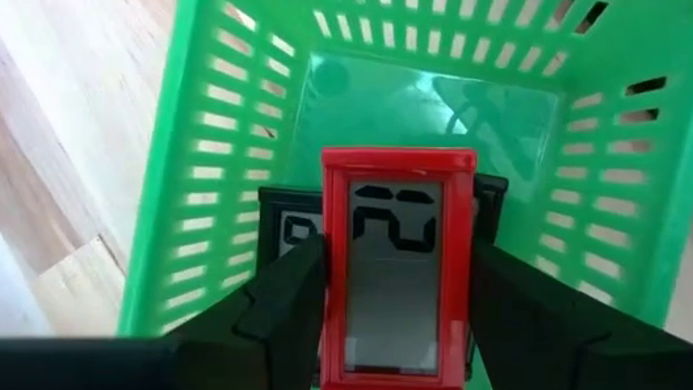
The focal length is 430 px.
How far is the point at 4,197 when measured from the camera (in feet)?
0.583

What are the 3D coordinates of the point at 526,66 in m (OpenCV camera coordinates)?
(0.054, -0.038, 0.124)

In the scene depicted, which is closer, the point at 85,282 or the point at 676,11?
the point at 676,11

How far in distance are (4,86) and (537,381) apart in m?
0.216

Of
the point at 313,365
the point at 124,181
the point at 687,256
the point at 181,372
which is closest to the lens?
the point at 181,372

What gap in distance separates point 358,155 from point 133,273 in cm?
6.1

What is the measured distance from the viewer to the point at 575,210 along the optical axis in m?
0.112

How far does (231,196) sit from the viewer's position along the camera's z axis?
127 mm

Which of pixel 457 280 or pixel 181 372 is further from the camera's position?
pixel 457 280

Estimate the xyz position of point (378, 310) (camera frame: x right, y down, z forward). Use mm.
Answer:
(8, 28, 104)

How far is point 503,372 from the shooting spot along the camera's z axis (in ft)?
0.270

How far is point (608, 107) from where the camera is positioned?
108 millimetres

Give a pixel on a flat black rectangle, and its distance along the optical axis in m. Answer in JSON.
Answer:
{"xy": [285, 226], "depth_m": 0.136}

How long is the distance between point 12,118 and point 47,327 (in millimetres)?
87

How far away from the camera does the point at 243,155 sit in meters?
0.128

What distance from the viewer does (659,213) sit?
0.262 ft

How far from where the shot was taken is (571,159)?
0.394ft

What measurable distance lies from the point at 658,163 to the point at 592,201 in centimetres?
2.3
